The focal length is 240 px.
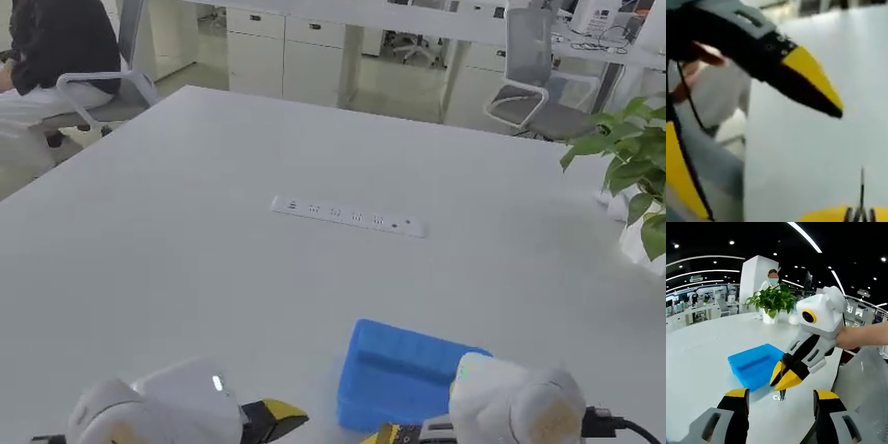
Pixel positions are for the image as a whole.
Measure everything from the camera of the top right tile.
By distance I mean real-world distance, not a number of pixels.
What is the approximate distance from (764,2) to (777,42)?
4.21m

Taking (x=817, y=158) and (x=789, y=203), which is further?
(x=817, y=158)

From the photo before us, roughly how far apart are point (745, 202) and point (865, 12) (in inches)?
23.73

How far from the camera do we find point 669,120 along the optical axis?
12.0 cm

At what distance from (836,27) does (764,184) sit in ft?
1.48

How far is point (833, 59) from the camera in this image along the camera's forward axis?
0.43 metres

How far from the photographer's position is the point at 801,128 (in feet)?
0.99

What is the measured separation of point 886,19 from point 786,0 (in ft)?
12.28

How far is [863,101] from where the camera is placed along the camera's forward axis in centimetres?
30.9

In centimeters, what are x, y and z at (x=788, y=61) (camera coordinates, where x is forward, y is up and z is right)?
(13.7, 2.9, 0.6)

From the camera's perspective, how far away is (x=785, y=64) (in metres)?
0.14

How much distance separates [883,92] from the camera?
0.31 m

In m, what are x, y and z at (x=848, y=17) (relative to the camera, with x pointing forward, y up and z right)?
(0.601, 0.265, 0.190)

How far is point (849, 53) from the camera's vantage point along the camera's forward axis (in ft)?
1.40

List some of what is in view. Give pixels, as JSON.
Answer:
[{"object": "tweezers", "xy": [861, 191]}]

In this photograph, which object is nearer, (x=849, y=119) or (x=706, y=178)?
(x=706, y=178)

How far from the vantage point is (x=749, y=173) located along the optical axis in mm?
268

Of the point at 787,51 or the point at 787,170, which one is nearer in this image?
the point at 787,51
